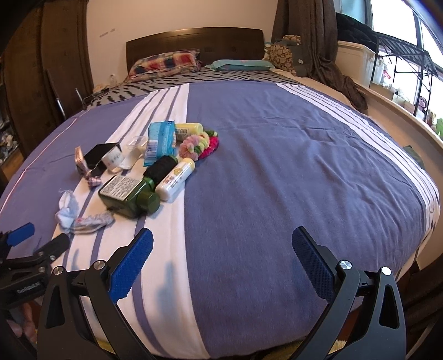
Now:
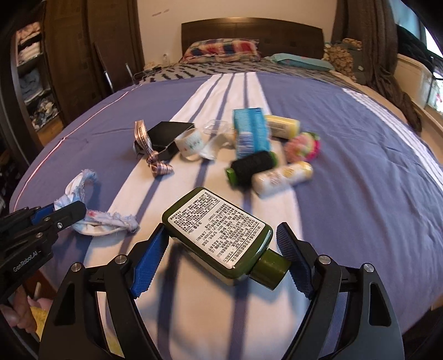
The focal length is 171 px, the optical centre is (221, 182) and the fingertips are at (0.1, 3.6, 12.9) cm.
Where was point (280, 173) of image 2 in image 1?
[172, 172]
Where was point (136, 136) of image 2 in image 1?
[76, 160]
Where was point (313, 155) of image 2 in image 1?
[208, 149]
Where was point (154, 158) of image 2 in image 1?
[89, 175]
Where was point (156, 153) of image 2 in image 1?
[90, 171]
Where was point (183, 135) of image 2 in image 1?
[108, 153]
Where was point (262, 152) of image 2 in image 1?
[162, 157]
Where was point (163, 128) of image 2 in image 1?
[98, 149]
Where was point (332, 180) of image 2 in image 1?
[225, 166]
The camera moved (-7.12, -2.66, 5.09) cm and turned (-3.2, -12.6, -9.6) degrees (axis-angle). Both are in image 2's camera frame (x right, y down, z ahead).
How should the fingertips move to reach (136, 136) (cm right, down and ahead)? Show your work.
Match in image 1: (76, 160)
Lens distortion: too large to triangulate
Depth by eye ≈ 21.4 cm
Right of the camera ≈ -11.9 cm
Down from the camera ≈ -6.5 cm
Offset = (right, down, depth) − fingertips = (-11.9, -6.5, 21.4) − (0.1, 3.6, 12.9) = (-12.0, -10.1, 8.5) cm
If I closed now, would that point be between the fingertips? no
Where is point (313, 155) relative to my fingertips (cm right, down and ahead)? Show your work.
Match in image 1: (208, 149)
Lens distortion: too large to triangulate
Depth by eye ≈ 19.2 cm
Right of the camera ≈ 11.6 cm
Down from the camera ≈ -3.5 cm
Offset = (right, down, depth) − fingertips = (11.6, -3.5, 19.2) − (0.1, 3.6, 12.9) = (11.5, -7.1, 6.3) cm
If I closed now, would that point be between the fingertips? no
